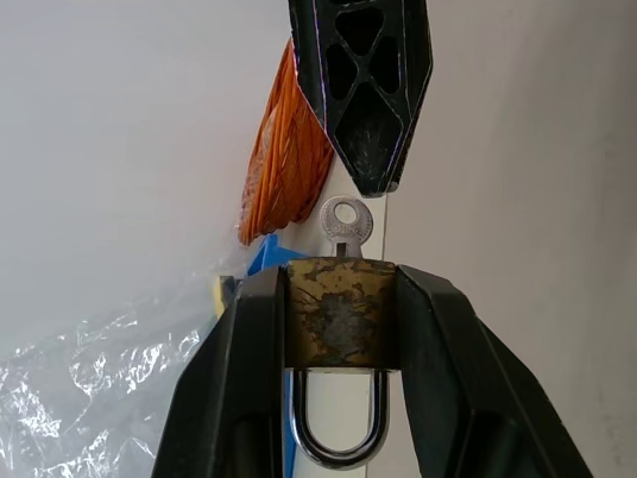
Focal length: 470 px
Operator: depth of the small silvery key located at (344, 225)
Robot: 10.3 cm
Operator: checking depth order, point (237, 195) or the brass padlock located at (339, 315) nearer the camera?
Robot: the brass padlock located at (339, 315)
Operator: In this image, is point (344, 230) over 20 cm away from the camera?
Robot: no
Operator: please estimate depth for point (143, 432)
Robot: 47.6 cm
Operator: how about point (588, 194), is it farther than 30 cm from the camera
Robot: no
